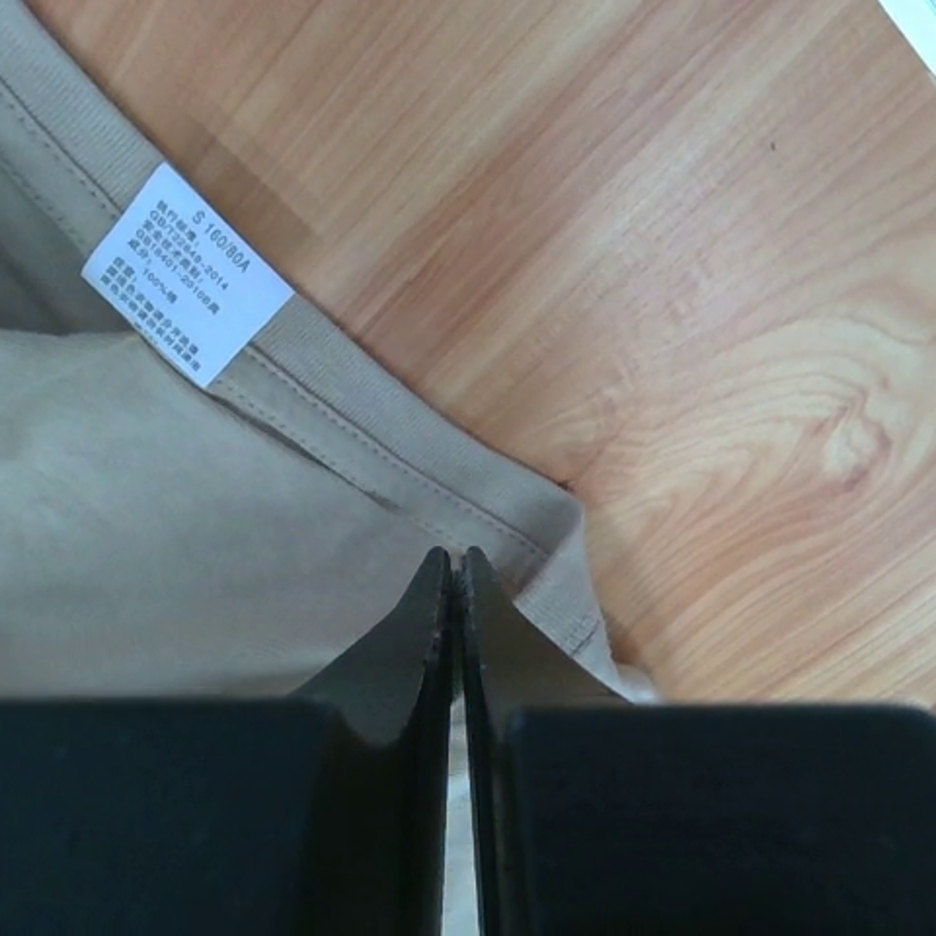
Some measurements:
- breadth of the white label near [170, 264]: 3cm
